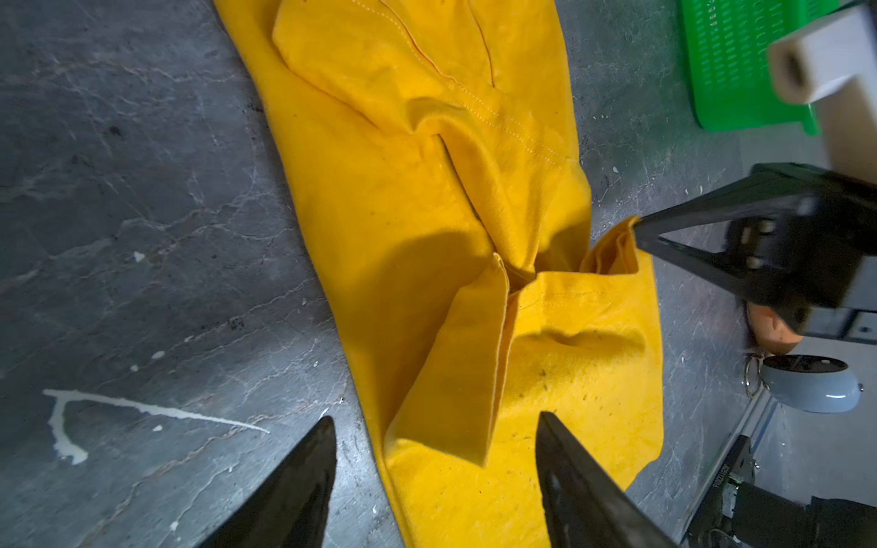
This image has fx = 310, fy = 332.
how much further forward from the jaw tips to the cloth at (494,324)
0.047 m or so.

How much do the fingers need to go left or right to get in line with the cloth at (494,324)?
Probably 0.025 m right.

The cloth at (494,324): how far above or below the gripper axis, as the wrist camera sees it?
Roughly 0.004 m up.

